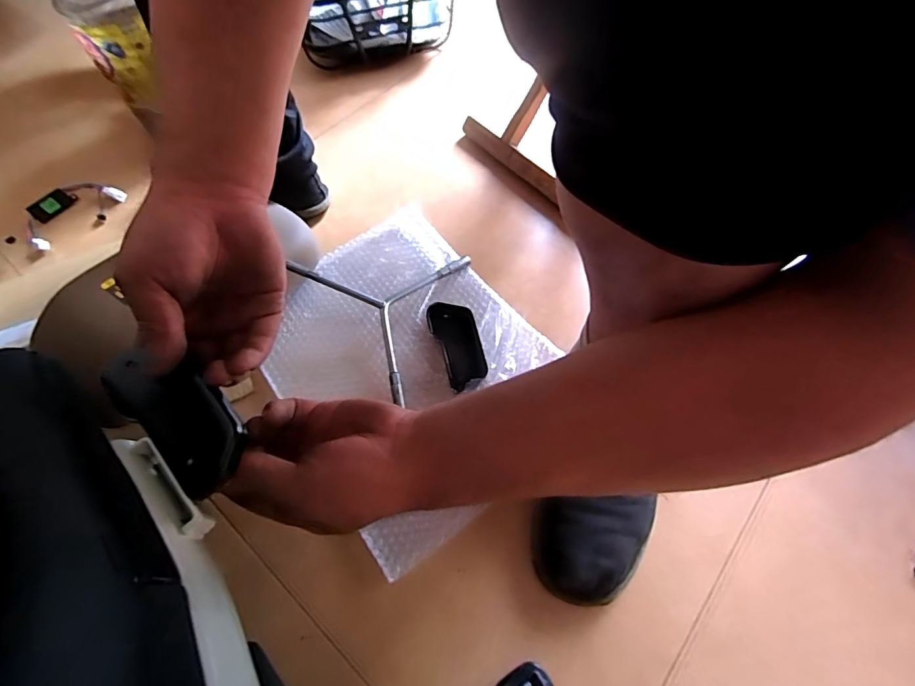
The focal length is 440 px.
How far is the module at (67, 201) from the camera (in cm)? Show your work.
Edges: (26, 241), (125, 191)
Real span ≈ 17.1 cm
Apparent span = √((125 − 26)² + (241 − 191)²) = 111 px
Distance from the camera = focal length × real span ÷ apparent span = 440 × 17.1 ÷ 111 = 67.8 cm
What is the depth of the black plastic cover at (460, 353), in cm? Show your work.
Edges: (442, 302), (474, 388)
Real span ≈ 11.3 cm
Apparent span = √((474 − 442)² + (388 − 302)²) = 92 px
Distance from the camera = focal length × real span ÷ apparent span = 440 × 11.3 ÷ 92 = 54.0 cm
